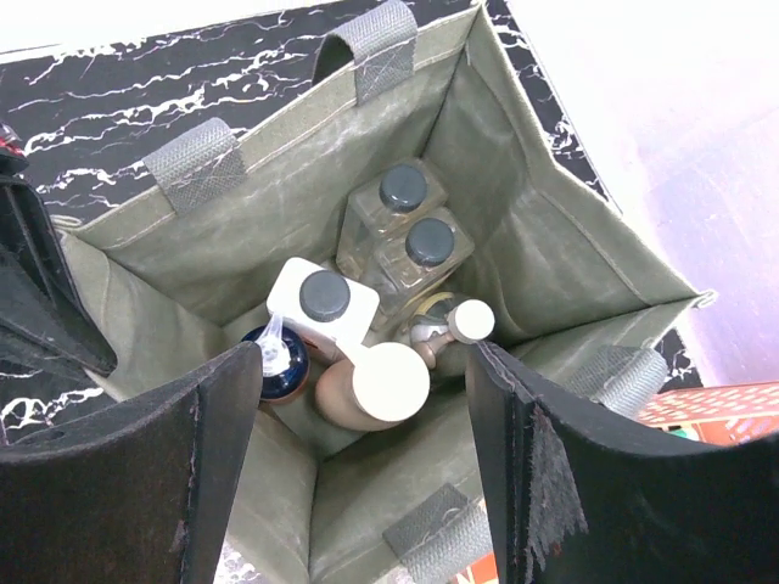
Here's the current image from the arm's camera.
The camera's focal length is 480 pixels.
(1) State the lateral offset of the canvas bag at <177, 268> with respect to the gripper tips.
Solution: 12.0 centimeters left
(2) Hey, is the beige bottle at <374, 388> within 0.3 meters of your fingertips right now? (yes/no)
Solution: yes
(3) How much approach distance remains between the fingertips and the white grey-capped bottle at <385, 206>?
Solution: 21.1 centimeters
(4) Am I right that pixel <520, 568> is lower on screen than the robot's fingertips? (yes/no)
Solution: yes
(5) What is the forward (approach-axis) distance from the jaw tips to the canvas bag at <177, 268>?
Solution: 11.9 centimeters
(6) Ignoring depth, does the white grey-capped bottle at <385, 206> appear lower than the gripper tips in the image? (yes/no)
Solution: no
